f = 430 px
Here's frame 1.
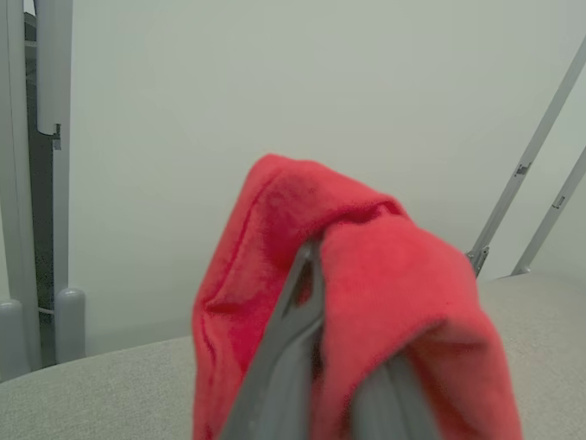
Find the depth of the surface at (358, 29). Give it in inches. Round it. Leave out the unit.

26

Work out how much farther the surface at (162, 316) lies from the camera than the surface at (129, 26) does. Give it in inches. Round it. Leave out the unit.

11

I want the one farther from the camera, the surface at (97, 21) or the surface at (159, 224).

surface at (159, 224)

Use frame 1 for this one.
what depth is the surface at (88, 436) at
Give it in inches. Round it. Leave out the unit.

14

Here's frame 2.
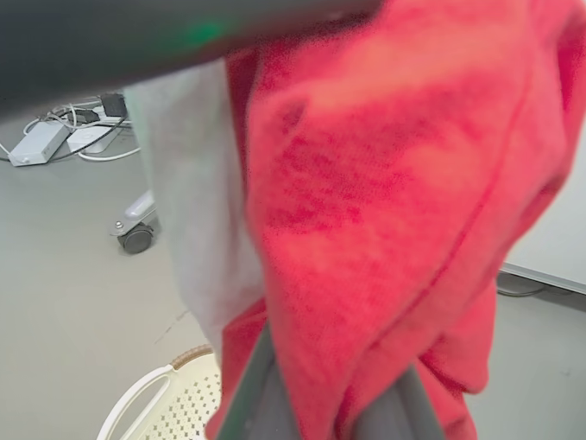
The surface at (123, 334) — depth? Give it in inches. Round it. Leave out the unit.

28

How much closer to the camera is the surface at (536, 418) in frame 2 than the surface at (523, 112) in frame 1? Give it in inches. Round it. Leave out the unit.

17

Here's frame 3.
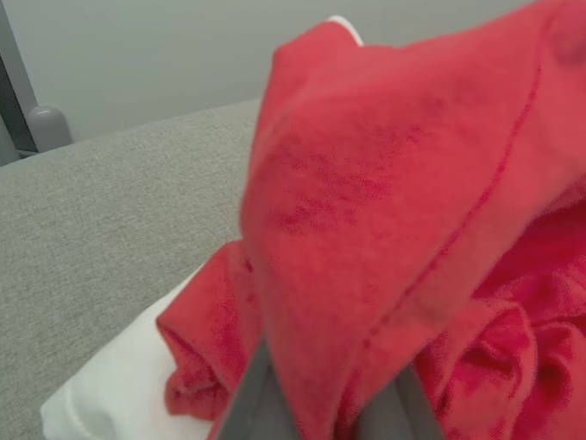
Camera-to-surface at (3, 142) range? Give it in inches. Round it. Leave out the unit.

21

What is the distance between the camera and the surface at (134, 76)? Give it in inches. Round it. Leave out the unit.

22

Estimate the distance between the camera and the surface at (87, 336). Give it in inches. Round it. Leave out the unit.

7

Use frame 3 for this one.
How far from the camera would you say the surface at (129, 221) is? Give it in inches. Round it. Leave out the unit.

9

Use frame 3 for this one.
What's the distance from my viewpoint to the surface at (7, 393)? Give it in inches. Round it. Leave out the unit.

7

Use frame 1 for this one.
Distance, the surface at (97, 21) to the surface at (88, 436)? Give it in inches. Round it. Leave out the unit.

17

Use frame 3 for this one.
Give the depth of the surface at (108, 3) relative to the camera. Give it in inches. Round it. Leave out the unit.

19

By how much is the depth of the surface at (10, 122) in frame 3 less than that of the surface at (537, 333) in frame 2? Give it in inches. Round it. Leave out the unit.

6

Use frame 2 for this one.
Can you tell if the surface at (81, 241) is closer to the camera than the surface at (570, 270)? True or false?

False.

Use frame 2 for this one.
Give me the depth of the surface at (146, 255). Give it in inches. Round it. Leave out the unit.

34

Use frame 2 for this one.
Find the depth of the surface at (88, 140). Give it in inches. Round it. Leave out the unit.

48

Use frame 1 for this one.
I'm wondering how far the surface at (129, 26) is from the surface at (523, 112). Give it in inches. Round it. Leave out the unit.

35

